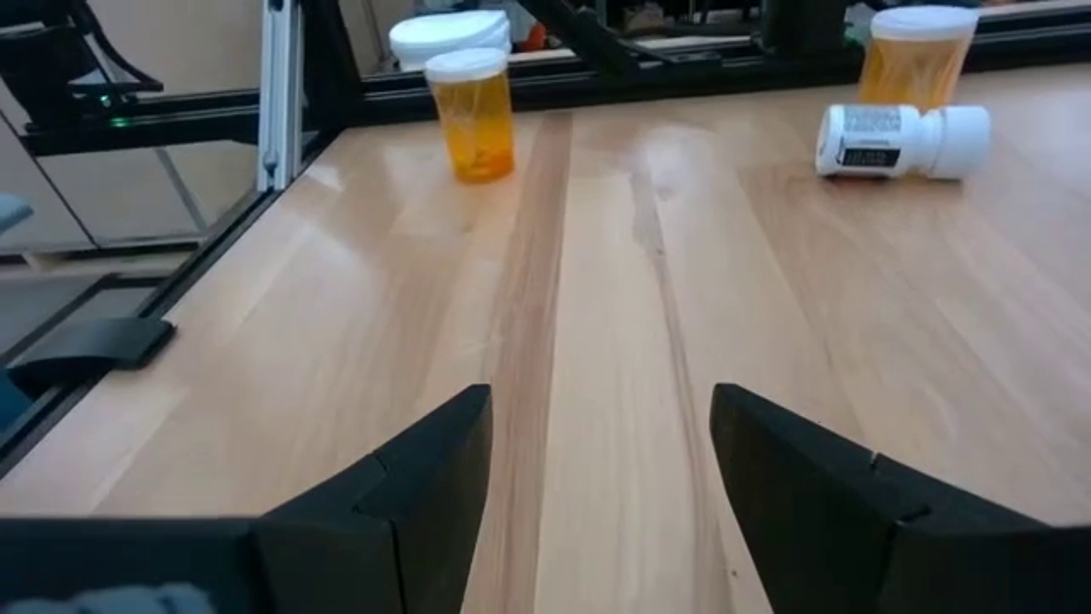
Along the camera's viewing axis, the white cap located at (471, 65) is 295 mm out.
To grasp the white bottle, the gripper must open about 32 mm.
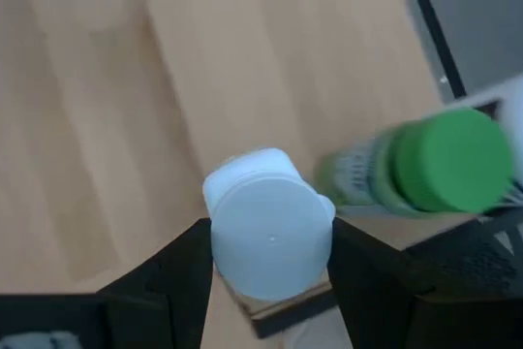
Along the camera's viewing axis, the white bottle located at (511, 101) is 138 mm out.
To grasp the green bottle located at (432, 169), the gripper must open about 45 mm.
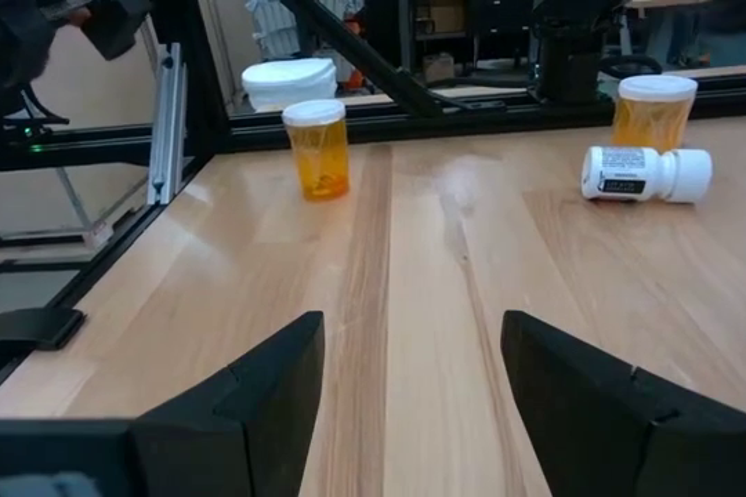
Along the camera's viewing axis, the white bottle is 281 mm out.
